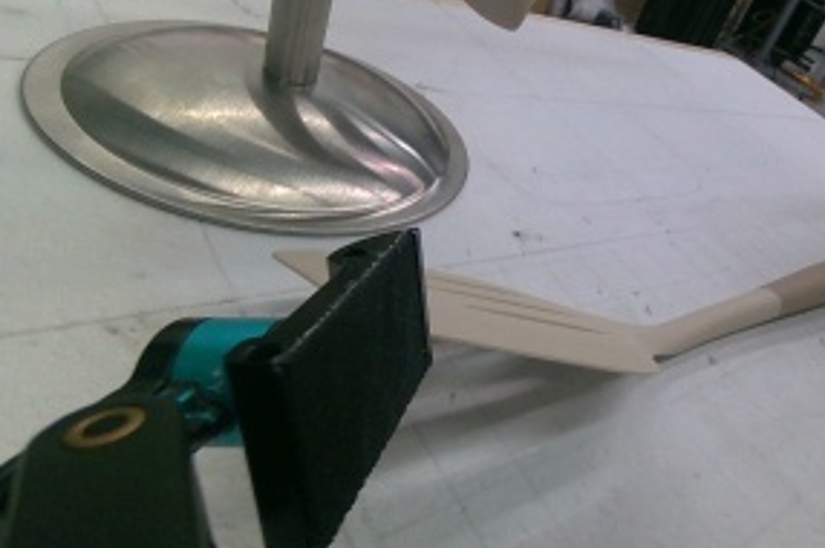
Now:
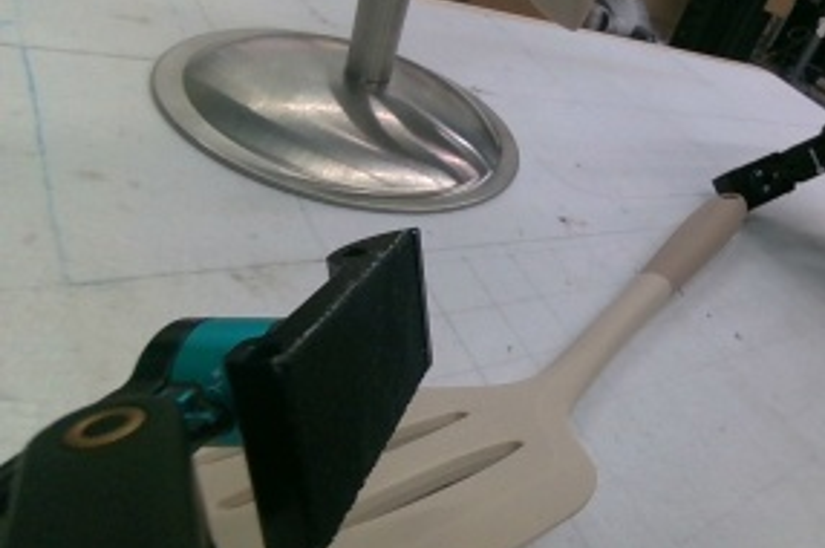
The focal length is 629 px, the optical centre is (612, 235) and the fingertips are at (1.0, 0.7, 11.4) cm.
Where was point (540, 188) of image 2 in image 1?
[492, 199]
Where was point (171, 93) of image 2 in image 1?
[44, 101]
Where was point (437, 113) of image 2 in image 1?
[374, 116]
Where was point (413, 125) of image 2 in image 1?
[347, 130]
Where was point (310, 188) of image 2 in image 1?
[215, 212]
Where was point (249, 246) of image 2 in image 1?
[133, 289]
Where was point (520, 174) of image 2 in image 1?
[469, 183]
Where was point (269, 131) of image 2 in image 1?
[169, 142]
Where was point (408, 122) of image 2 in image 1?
[340, 127]
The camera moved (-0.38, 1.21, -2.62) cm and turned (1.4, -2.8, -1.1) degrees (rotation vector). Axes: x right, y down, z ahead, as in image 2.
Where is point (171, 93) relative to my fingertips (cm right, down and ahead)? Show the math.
Match in image 1: (44, 101)
Lens distortion: small
Without the rotation = (44, 101) rotated by (-1.4, 2.8, 1.1) degrees = (102, 112)
Parallax in x = 102 - 171 = -69 px
Pixels from centre = 102 - 612 = -510 px
Depth = (focal length * move right - pixels from centre * move ahead) / parallax = (629 * (-0.38) - (-510) * (-2.62)) / (-69) = (-239.02 - 1336.2) / (-69) = -1575.22 / (-69) = 22.8 cm
Right of the camera = (x - centre x) * depth / focal length = (171 - 612) * 22.8 / 629 = -16.0 cm
Down from the camera = (y - centre y) * depth / focal length = (93 - 235) * 22.8 / 629 = -5.1 cm
Offset = (right, down, depth) - fingertips = (-16.0, -5.1, 22.8) - (1.0, 0.7, 11.4) = (-17.0, -5.8, 11.4) cm
Would the fingertips close on that exact spot? no
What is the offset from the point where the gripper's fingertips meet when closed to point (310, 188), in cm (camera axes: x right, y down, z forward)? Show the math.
Match in image 1: (215, 212)
Lens distortion: small
Without the rotation = (215, 212) rotated by (-1.4, 2.8, 1.1) degrees = (257, 221)
Parallax in x = 257 - 310 = -53 px
Pixels from centre = 257 - 612 = -355 px
Depth = (focal length * move right - pixels from centre * move ahead) / parallax = (629 * (-0.38) - (-355) * (-2.62)) / (-53) = (-239.02 - 930.1) / (-53) = -1169.12 / (-53) = 22.1 cm
Right of the camera = (x - centre x) * depth / focal length = (310 - 612) * 22.1 / 629 = -10.6 cm
Down from the camera = (y - centre y) * depth / focal length = (188 - 235) * 22.1 / 629 = -1.7 cm
Offset = (right, down, depth) - fingertips = (-10.6, -1.7, 22.1) - (1.0, 0.7, 11.4) = (-11.6, -2.4, 10.7) cm
Would the fingertips close on that exact spot? no
